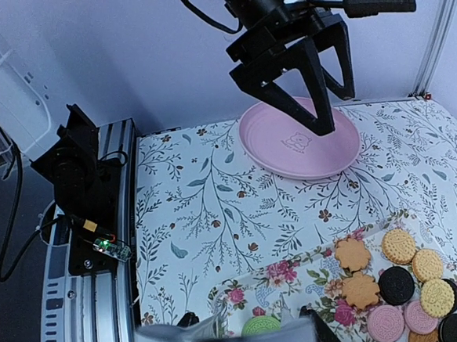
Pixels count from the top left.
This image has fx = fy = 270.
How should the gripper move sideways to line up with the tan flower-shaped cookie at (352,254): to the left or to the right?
Right
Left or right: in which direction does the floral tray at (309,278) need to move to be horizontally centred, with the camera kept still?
Left
